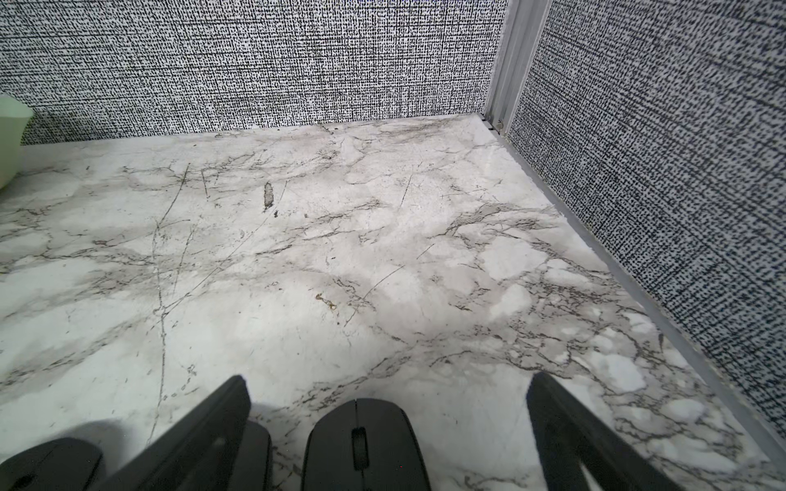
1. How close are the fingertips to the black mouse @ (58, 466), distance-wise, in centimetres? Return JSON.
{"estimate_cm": 16.7}
